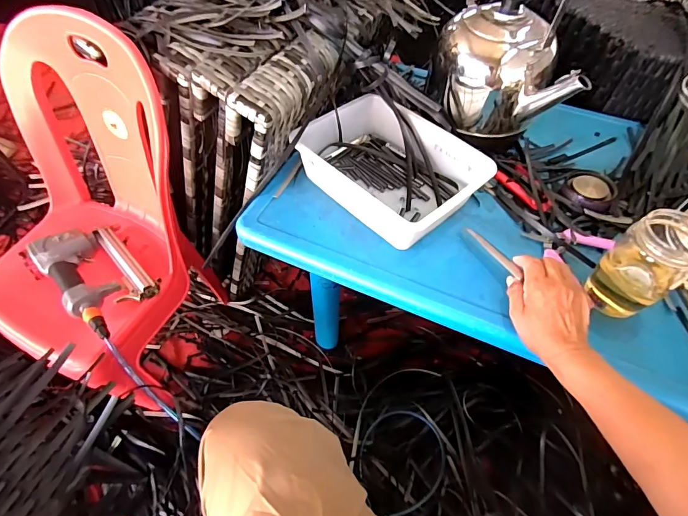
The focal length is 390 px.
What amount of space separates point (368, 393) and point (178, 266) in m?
0.493

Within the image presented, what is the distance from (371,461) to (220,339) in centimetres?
47.6

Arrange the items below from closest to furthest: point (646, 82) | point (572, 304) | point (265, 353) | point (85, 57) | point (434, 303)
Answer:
point (572, 304)
point (434, 303)
point (85, 57)
point (646, 82)
point (265, 353)

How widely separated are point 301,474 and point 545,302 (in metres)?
0.357

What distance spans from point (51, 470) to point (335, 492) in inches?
11.99

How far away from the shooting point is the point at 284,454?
475 millimetres

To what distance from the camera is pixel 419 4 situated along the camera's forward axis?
2.555 feet

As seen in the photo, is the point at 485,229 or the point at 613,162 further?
the point at 613,162

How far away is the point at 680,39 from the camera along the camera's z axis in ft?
2.395

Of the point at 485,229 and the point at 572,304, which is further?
the point at 485,229

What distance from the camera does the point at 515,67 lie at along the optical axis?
2.110ft

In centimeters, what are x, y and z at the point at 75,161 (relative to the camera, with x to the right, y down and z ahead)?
(-53.5, -19.3, 76.4)

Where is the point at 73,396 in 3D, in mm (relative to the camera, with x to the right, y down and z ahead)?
(-302, 155, 426)

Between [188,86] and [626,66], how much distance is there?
79.4 cm

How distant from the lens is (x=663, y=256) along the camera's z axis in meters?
0.432

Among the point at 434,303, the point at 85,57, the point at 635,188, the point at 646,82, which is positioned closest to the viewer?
the point at 434,303

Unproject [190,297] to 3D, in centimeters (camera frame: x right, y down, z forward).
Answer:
(-42.6, 11.0, 106.2)

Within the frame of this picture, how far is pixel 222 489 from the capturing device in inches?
18.45

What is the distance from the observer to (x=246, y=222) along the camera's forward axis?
1.938 feet

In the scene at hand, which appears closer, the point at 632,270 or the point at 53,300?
the point at 632,270

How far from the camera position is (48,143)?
0.710m

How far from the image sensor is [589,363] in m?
0.434

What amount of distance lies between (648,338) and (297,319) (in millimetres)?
743
